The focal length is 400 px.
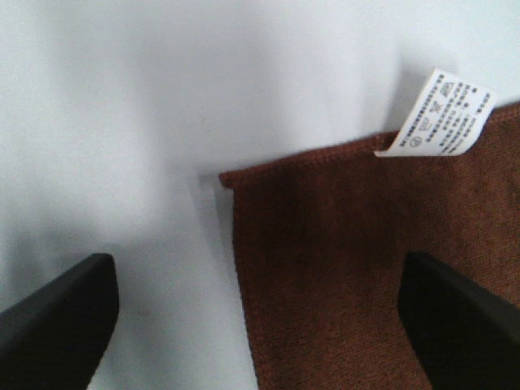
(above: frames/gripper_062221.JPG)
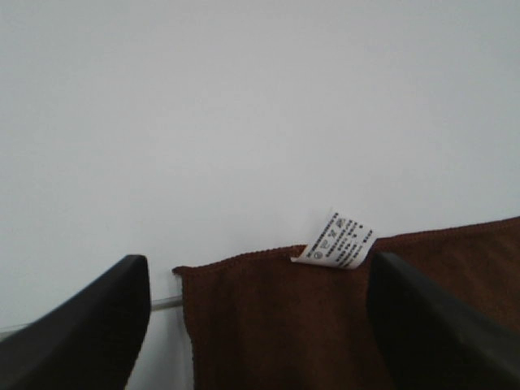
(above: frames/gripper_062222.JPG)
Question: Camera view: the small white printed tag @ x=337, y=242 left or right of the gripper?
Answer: right

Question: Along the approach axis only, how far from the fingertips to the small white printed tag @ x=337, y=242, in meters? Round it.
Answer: 0.06

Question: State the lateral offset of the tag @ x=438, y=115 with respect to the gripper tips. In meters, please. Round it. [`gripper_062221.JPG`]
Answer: right: 0.06

